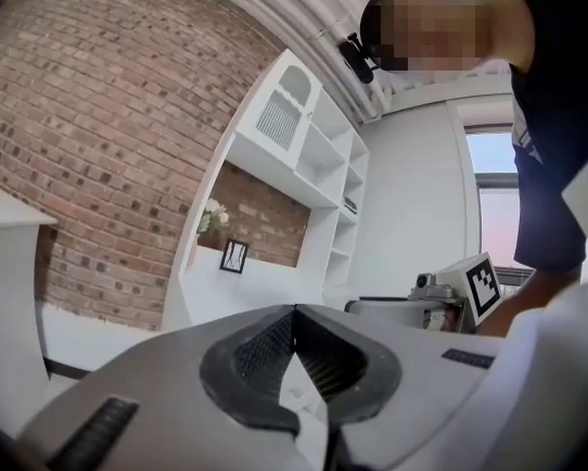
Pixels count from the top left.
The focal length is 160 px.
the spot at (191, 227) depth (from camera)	512 millimeters
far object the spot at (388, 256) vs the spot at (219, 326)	the spot at (388, 256)
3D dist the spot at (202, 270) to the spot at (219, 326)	769 millimeters
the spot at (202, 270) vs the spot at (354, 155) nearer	the spot at (202, 270)
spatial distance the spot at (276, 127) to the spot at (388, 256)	1292 millimeters
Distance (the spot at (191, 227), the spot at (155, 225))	327 millimeters
